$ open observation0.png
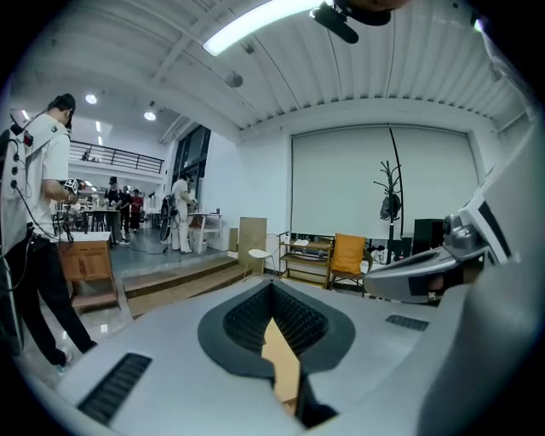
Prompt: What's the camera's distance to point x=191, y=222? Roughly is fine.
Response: Approximately 9ft

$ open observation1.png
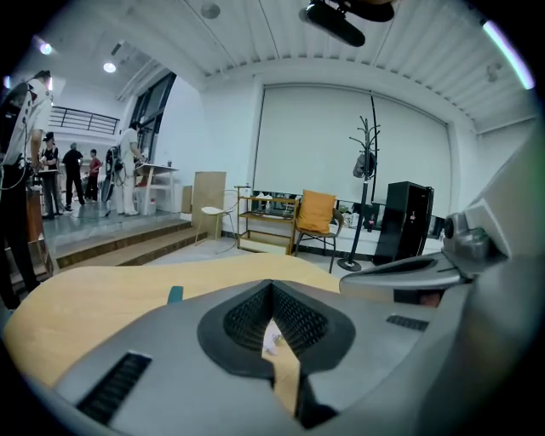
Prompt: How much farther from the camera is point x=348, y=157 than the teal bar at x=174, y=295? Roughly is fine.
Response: Approximately 4ft

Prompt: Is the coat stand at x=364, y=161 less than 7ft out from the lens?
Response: Yes

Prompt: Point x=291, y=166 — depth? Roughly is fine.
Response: Approximately 6ft

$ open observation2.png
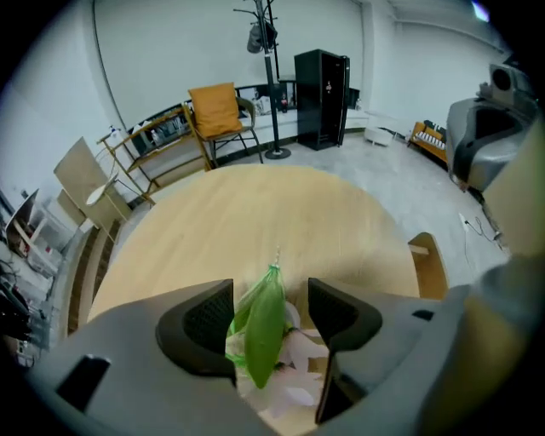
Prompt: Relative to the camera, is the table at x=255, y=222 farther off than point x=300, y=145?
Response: No

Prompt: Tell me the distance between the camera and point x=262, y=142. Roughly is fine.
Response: Approximately 5ft

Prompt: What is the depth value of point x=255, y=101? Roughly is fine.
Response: Approximately 4ft

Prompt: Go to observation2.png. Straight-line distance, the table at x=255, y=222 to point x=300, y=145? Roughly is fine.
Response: Approximately 5ft

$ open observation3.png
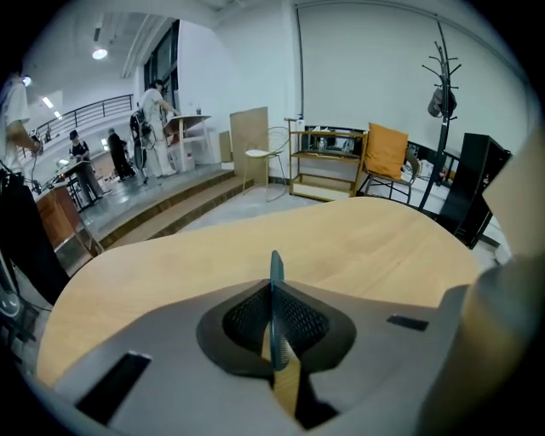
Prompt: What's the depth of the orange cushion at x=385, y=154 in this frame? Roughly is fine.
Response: Approximately 3ft

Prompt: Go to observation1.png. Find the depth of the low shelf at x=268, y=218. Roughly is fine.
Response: Approximately 5ft

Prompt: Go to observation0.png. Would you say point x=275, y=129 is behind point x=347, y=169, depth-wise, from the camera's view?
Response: Yes

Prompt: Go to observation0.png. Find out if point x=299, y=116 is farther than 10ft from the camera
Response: No

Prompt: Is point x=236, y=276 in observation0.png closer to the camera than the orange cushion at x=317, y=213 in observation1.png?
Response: No

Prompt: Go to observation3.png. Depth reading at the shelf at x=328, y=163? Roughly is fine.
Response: Approximately 4ft

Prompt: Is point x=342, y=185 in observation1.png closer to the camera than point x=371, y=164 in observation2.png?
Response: No

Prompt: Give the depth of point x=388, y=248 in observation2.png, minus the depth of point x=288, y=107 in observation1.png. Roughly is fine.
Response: -5ft

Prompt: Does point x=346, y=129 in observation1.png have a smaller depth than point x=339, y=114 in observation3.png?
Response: No

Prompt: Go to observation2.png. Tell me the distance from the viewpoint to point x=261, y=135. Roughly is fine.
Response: Approximately 4ft

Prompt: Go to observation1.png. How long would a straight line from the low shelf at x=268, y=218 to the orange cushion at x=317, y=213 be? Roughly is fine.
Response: Approximately 2ft

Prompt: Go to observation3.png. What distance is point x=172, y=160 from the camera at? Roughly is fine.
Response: Approximately 5ft

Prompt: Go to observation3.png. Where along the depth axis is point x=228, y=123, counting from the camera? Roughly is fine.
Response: Approximately 5ft

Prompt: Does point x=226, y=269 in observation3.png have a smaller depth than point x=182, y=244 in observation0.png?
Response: Yes

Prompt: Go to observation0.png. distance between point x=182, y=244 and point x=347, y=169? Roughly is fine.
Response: Approximately 10ft

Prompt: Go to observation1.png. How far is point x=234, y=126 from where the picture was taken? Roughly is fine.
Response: Approximately 5ft

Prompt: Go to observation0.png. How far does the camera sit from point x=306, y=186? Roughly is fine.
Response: Approximately 7ft

